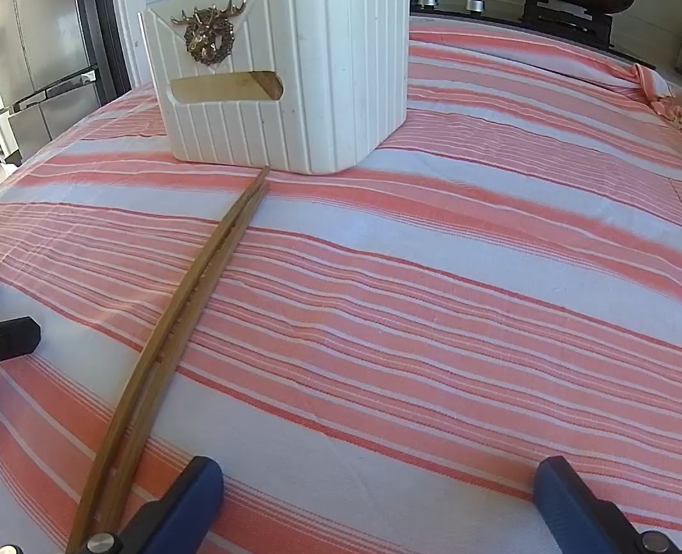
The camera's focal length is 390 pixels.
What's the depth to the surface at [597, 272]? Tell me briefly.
It's about 15.5 cm away.
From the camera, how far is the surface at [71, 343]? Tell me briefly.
The camera is 15.0 cm from the surface at [71, 343].
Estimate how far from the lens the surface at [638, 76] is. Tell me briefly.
The camera is 37.9 cm from the surface at [638, 76].
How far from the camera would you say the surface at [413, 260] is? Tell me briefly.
I'd estimate 16.8 cm.
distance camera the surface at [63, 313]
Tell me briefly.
Roughly 16.7 cm from the viewpoint.
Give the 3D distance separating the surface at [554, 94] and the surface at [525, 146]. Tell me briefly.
19.8 cm or so.
